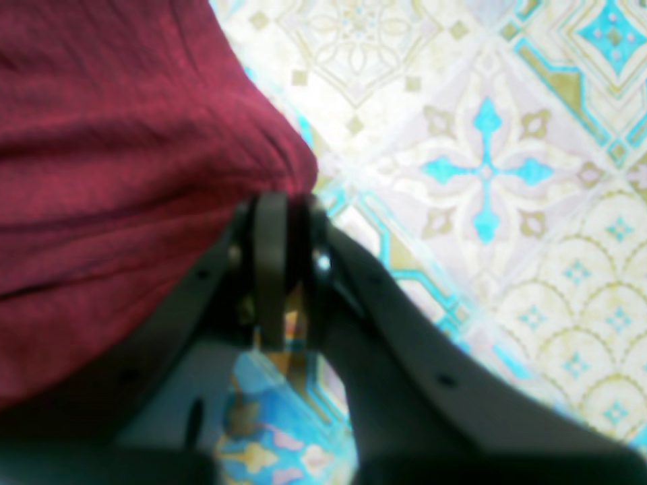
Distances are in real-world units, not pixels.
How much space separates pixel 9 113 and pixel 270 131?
10.7 centimetres

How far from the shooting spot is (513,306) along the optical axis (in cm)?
17.5

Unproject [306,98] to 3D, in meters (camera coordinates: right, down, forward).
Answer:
(-0.008, -0.066, 0.169)

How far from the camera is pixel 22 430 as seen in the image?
0.04 meters

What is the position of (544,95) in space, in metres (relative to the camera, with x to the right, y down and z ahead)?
(0.101, -0.068, 0.180)

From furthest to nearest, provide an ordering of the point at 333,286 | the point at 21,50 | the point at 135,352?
the point at 21,50 → the point at 333,286 → the point at 135,352

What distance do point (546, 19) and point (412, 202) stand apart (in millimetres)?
107

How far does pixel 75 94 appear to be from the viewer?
140 millimetres

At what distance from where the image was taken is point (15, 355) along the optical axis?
135 millimetres

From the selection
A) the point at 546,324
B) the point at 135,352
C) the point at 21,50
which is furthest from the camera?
the point at 546,324

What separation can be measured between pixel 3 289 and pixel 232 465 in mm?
121

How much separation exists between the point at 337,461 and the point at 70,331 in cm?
12.6

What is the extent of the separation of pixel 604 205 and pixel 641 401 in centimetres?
9.0

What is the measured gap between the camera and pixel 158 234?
0.14 m

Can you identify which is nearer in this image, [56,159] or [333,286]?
[333,286]

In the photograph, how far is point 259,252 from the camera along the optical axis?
0.09m

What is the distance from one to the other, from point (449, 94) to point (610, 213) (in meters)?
0.09

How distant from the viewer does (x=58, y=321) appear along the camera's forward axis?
0.14 m

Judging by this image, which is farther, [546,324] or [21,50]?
[546,324]

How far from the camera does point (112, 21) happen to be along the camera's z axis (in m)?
0.14

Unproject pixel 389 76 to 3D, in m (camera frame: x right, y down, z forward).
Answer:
(0.030, -0.076, 0.173)

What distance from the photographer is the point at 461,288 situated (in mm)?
173
